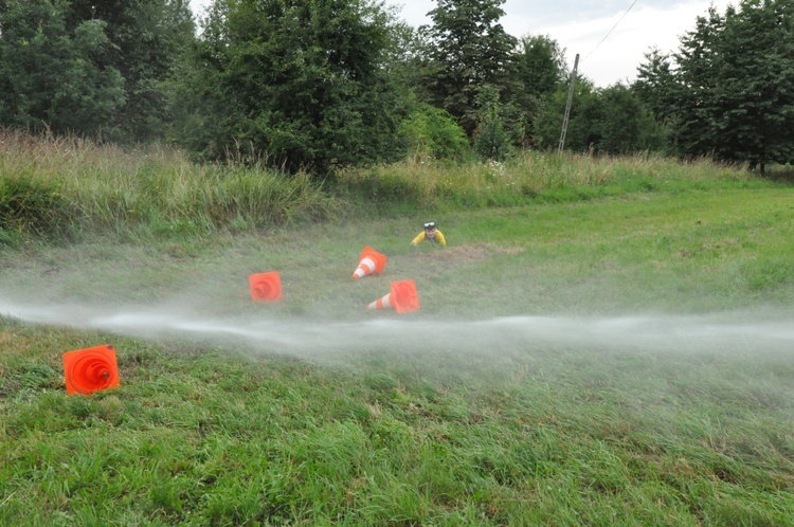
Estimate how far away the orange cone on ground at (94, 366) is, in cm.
275.2
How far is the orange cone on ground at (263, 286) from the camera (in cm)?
454.3
